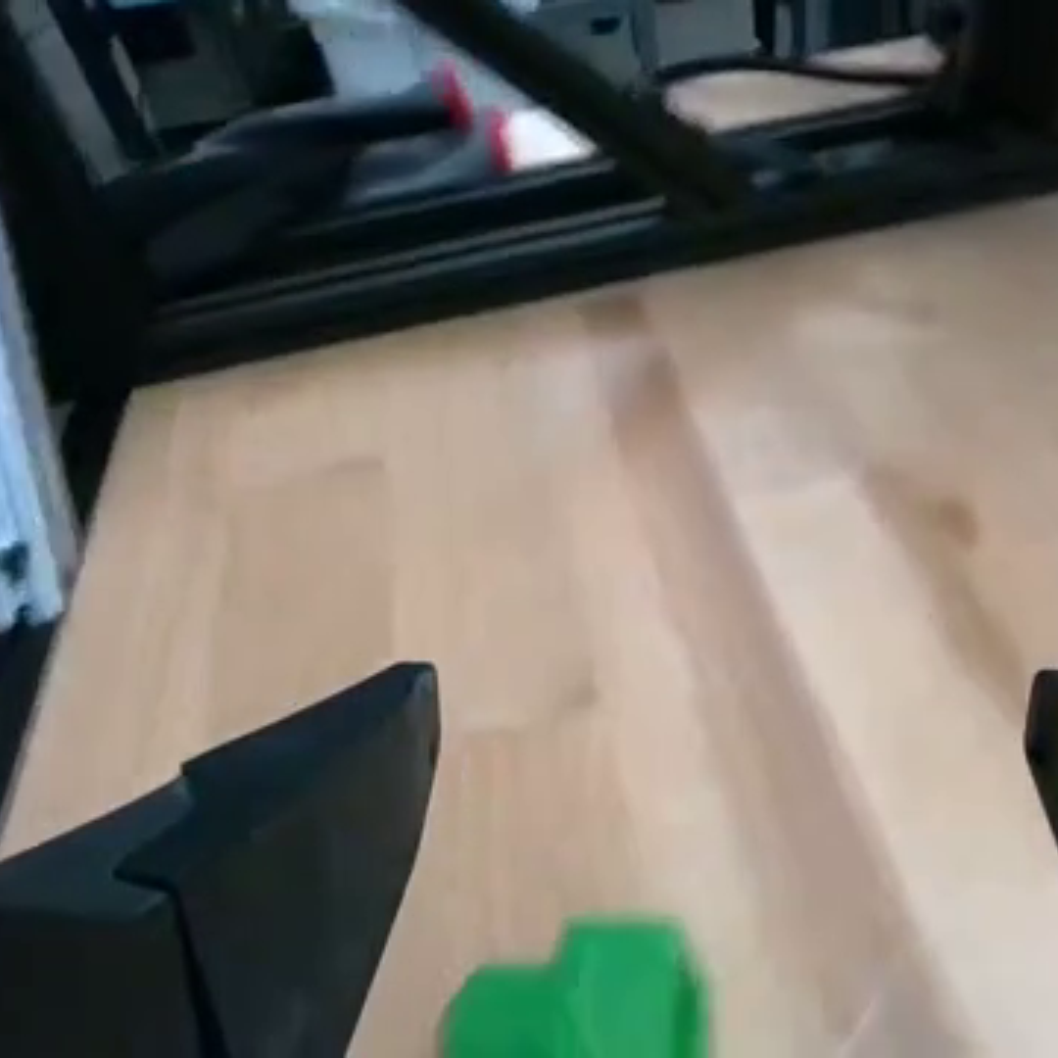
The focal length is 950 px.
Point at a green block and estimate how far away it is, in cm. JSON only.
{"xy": [577, 1000], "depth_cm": 14.6}
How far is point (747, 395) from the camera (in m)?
0.299
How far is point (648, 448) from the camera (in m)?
0.287
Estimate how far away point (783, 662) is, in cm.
22.4
